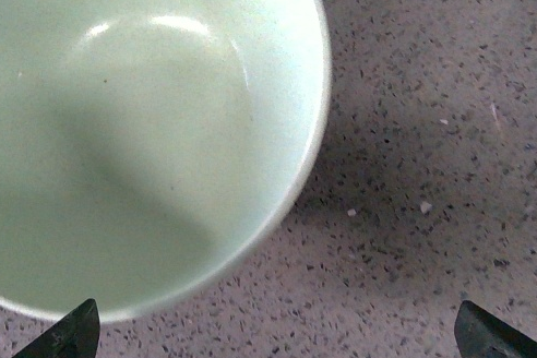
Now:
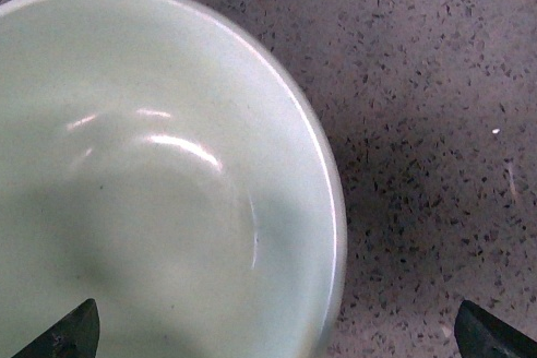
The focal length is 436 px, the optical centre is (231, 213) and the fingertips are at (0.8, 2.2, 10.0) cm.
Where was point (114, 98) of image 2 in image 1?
out of view
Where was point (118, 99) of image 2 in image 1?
out of view
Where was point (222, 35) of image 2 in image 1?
out of view
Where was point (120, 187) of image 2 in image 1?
[124, 80]
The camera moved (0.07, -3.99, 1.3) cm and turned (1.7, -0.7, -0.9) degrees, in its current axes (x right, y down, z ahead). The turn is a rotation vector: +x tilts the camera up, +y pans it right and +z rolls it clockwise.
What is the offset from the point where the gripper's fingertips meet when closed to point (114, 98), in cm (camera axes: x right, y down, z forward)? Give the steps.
Match in image 1: out of view, so can't triangulate
Depth by eye ≈ 15.0 cm
Right of the camera = (x - centre x) * depth / focal length = (114 - 231) * 15.0 / 436 = -4.0 cm
Down from the camera = (y - centre y) * depth / focal length = (98 - 213) * 15.0 / 436 = -4.0 cm
Offset = (right, down, depth) - fingertips = (-4.0, -4.0, 15.0) - (0.8, 2.2, 10.0) = (-4.8, -6.2, 5.0) cm
Between the fingers? no
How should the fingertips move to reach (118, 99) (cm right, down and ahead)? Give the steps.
Match in image 1: out of view, so can't triangulate
Depth by eye ≈ 15.1 cm
Right of the camera = (x - centre x) * depth / focal length = (118 - 231) * 15.1 / 436 = -3.9 cm
Down from the camera = (y - centre y) * depth / focal length = (99 - 213) * 15.1 / 436 = -3.9 cm
Offset = (right, down, depth) - fingertips = (-3.9, -3.9, 15.1) - (0.8, 2.2, 10.0) = (-4.7, -6.1, 5.1) cm
Between the fingers? no
